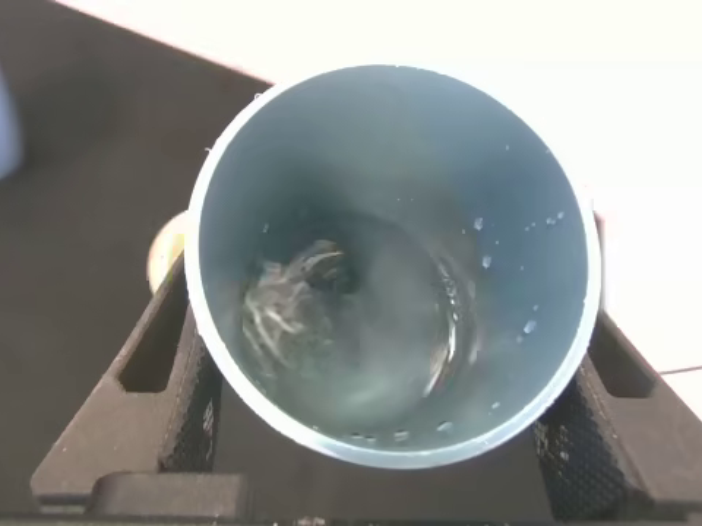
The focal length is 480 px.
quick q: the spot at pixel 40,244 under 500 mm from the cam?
yes
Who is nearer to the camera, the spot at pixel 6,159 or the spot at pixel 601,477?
spot at pixel 601,477
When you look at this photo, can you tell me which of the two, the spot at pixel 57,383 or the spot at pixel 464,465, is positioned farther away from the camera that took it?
spot at pixel 464,465
